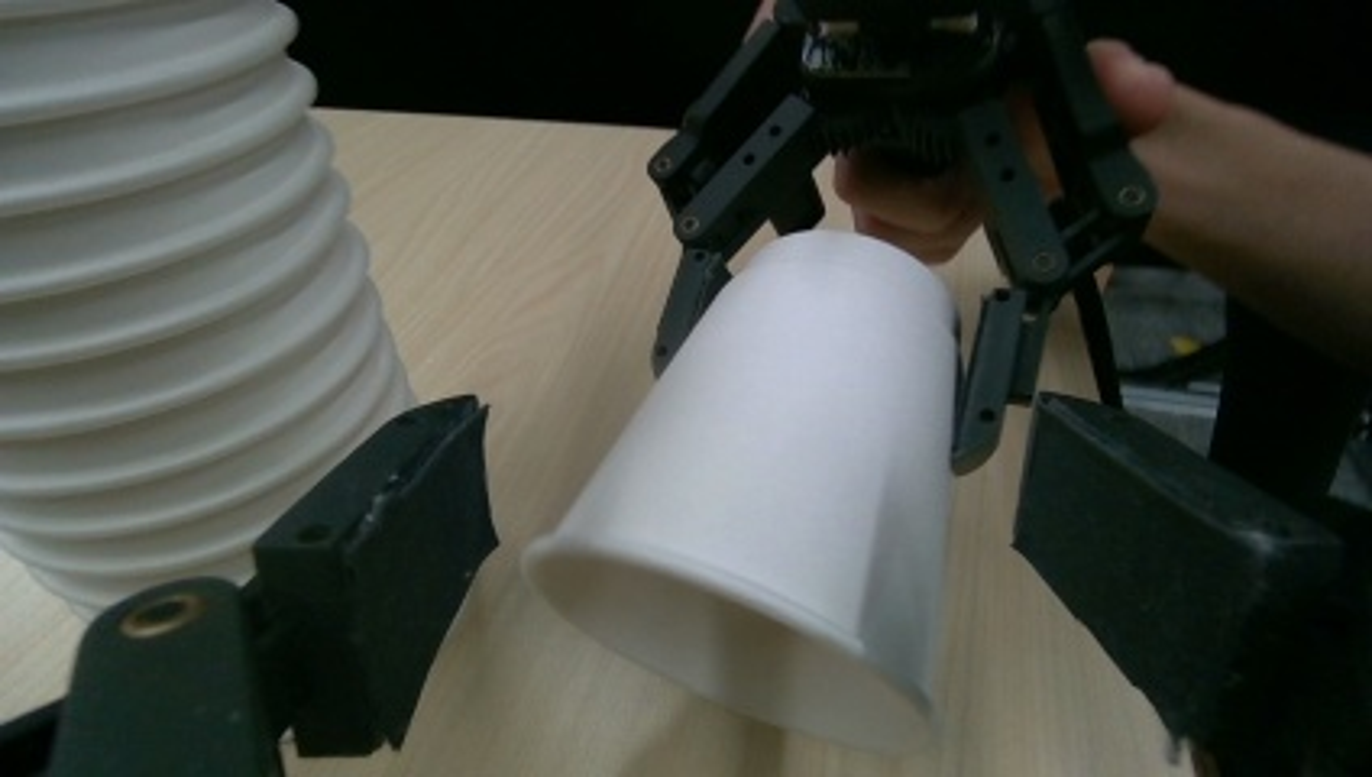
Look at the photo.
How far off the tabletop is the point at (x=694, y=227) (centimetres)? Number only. 10.1
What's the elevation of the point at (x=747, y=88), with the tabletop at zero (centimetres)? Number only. 12.8
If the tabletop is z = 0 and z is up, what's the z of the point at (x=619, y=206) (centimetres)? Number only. 0.0
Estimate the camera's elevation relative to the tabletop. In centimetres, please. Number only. 18.8
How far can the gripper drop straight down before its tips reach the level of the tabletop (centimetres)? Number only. 10.9
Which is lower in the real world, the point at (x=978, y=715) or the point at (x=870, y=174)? point at (x=978, y=715)
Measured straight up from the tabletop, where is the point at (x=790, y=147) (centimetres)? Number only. 11.8
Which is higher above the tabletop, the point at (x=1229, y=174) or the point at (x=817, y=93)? point at (x=817, y=93)
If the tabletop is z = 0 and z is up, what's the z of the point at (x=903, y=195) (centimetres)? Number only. 9.9
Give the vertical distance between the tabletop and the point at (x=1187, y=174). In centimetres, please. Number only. 9.0
